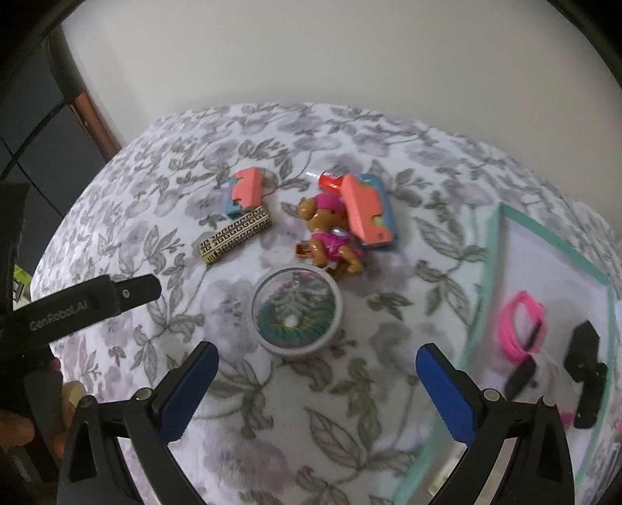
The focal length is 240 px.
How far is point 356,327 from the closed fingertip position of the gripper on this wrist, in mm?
63

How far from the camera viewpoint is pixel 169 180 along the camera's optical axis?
32.1cm

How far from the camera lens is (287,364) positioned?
176 millimetres

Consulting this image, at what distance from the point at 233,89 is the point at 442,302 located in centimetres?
60.8

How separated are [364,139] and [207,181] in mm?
230

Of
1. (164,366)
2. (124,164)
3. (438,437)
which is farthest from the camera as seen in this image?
(124,164)

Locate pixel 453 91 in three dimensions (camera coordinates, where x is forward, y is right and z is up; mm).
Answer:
(254, 224, 294)

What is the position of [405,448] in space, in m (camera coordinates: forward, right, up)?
(0.133, 0.067, -0.131)

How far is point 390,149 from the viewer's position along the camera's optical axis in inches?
11.04

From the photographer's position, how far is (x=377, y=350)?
173mm

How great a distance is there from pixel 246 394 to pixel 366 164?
277mm

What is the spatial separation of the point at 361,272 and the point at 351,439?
137mm

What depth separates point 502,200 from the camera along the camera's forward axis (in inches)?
8.84

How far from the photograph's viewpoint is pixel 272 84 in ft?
1.27

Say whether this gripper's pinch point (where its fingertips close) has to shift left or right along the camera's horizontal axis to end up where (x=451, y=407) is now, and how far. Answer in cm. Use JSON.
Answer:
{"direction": "right", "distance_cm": 5.1}

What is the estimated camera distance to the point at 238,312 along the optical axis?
0.657ft

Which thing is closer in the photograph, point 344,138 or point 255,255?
point 255,255

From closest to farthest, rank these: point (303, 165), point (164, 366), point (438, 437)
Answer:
point (438, 437) → point (164, 366) → point (303, 165)

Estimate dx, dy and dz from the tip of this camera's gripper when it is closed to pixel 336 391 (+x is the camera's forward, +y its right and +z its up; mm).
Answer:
(33, 14, -51)

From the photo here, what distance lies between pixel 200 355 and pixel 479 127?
0.47m

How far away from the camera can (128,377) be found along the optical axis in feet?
0.58

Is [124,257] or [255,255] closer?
[255,255]

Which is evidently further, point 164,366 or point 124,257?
point 124,257

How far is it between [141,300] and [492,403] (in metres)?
0.19

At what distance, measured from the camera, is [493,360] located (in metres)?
0.15

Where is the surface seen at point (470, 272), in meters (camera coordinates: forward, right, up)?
(0.191, 0.146, 0.001)

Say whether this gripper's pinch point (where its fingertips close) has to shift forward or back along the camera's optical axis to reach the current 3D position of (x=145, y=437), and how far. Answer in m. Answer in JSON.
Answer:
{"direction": "back", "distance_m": 0.087}
